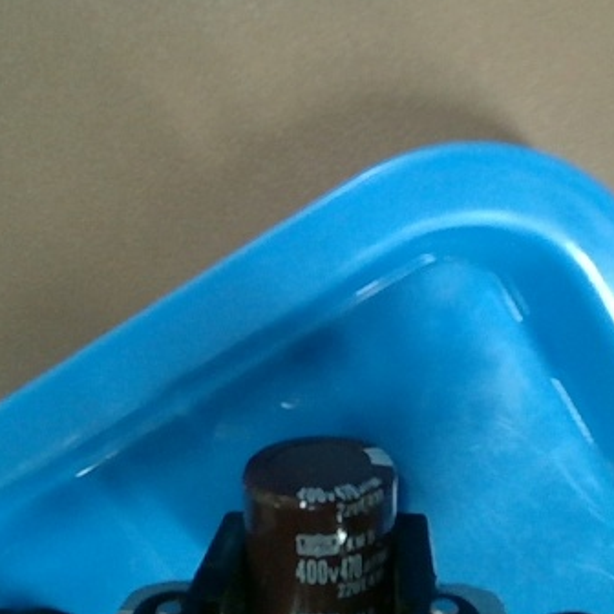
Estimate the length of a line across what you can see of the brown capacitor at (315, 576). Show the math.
True span ≈ 2.7 cm
Opposite edges: (249, 576), (391, 576)
Apparent span = 391 − 249 = 142 px
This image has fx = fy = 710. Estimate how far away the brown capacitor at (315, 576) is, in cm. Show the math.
Depth = focal length × true span / apparent span = 710 × 2.7 / 142 = 13.5 cm
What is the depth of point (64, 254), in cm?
15.0
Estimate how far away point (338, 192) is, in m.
0.12
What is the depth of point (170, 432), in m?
0.16
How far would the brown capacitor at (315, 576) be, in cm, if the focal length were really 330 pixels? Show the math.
Depth = focal length × true span / apparent span = 330 × 2.7 / 142 = 6.3 cm
